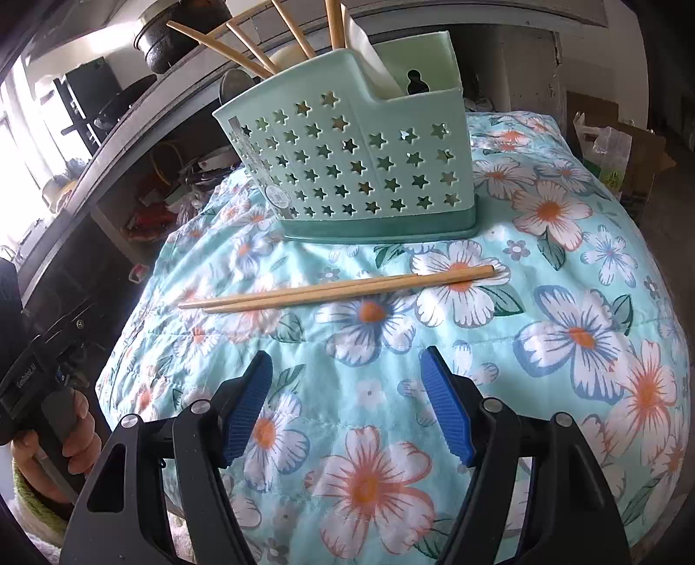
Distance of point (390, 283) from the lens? 17 cm
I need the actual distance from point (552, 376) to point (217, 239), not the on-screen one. 34 cm
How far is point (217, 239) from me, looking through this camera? 29 cm
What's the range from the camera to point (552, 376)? 10 cm
